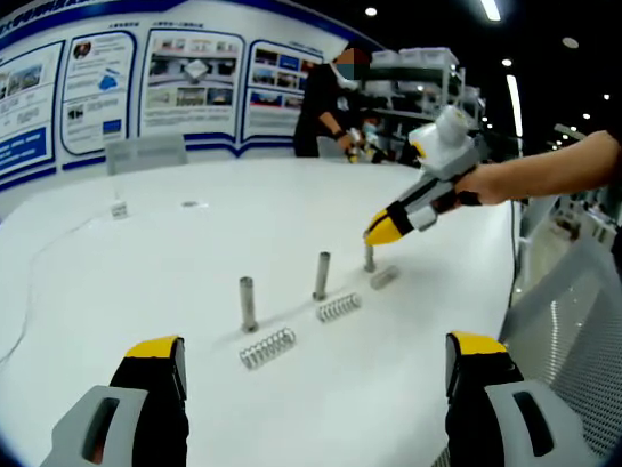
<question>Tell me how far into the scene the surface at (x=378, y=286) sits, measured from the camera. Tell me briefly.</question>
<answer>I'd say 0.30 m.</answer>
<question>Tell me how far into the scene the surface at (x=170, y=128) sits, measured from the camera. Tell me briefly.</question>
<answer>I'd say 1.71 m.</answer>
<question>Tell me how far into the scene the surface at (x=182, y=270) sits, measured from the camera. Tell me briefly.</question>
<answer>I'd say 0.29 m.</answer>
